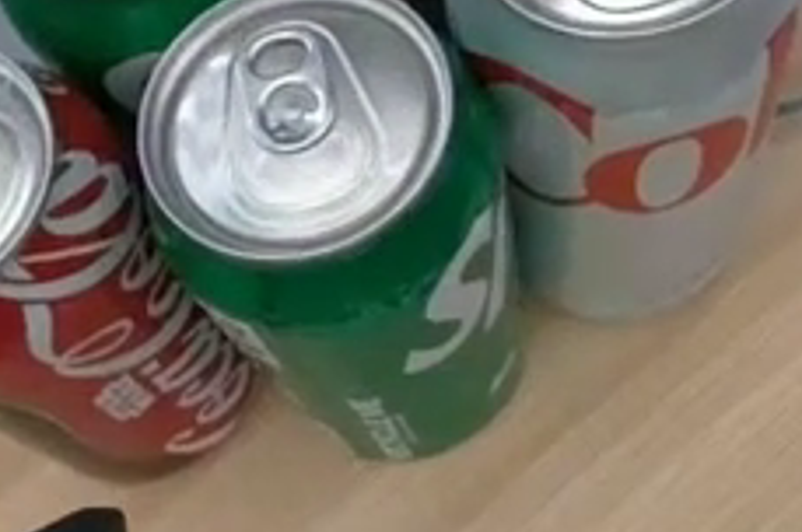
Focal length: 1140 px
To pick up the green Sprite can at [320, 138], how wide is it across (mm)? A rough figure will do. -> Around 59 mm
